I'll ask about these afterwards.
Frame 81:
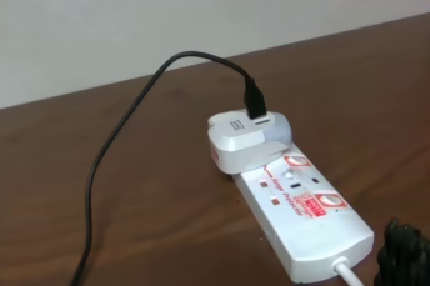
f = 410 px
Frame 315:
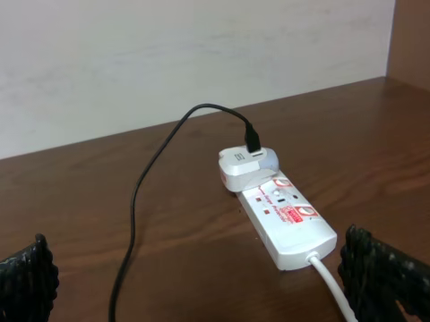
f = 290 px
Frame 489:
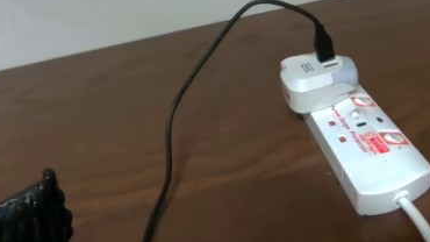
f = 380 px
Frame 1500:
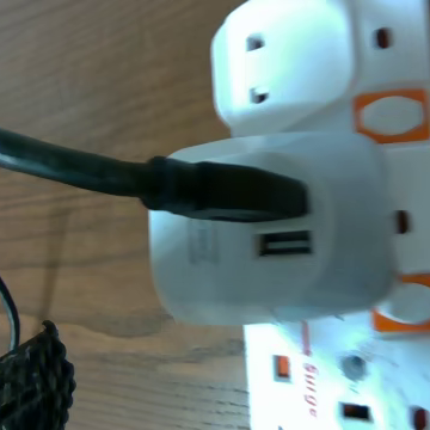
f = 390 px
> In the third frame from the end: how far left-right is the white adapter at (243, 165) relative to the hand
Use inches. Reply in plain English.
I need to move sideways to line up with the white adapter at (243, 165), and the move is 2.5 in right.
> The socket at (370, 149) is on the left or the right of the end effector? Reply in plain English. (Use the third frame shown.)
Relative to the gripper, the socket at (370, 149) is on the right.
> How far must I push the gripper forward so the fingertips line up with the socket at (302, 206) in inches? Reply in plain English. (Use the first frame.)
Along the gripper's pointing direction, the socket at (302, 206) lies ahead of the fingertips by 7.1 in.
